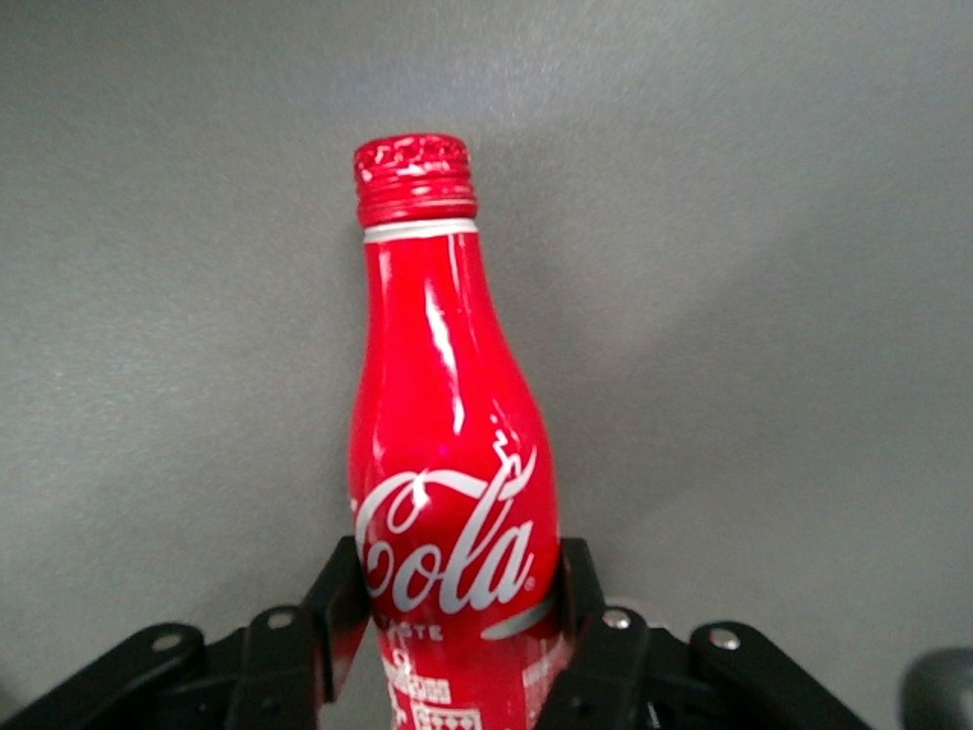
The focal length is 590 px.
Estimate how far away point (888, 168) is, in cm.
18.0
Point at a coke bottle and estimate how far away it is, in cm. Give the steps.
Pixel: (450, 470)
Edge pixels: (352, 441), (543, 425)
Size in the image = sqrt((543 - 352)**2 + (441 - 425)**2) = 192 px
Real size ~ 4.2 cm
Distance from the camera = focal length * real size / size in the image = 590 * 4.2 / 192 = 12.9 cm
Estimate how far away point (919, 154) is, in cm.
18.0
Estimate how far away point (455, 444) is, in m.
0.12
